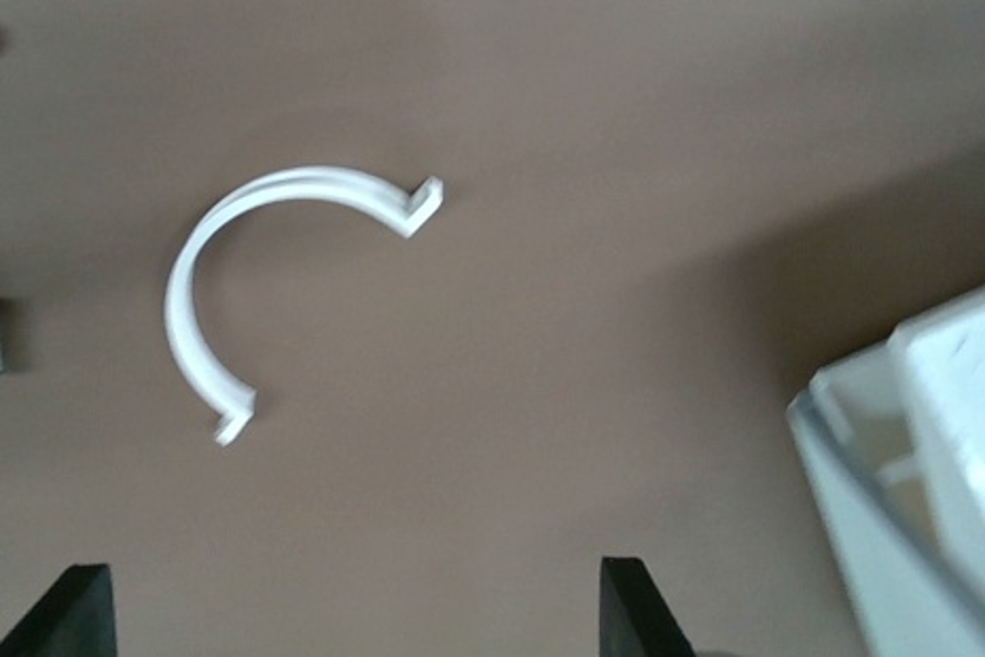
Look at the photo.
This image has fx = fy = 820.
1. How far is the white curved strip from where the fingertips are (cm)? Round it. Tell me briefly.
Distance from the claw tips to the white curved strip is estimated at 30 cm.
